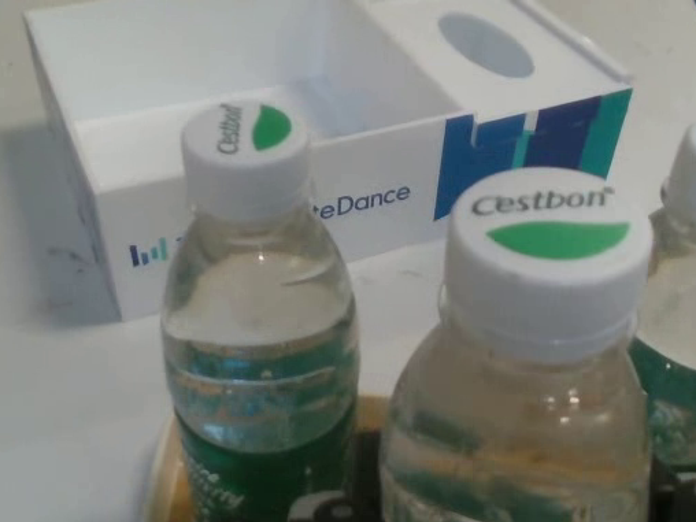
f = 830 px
the depth move for the box at <425, 96> to reach the bottle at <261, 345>, relative to the camera, is closer
If the box at <425, 96> were picked up and set down at the white cap at <245, 150>, it would have traveled across the image to the left.
Vertical direction of the bottle from the box at <425, 96> in the frame: down
With the box at <425, 96> as reference, camera depth of the white cap at <245, 150>: closer.
direction to move the bottle to reach the box at <425, 96>, left or right: right
In this shot, the vertical image direction of the bottle with respect to the white cap at <245, 150> is down.
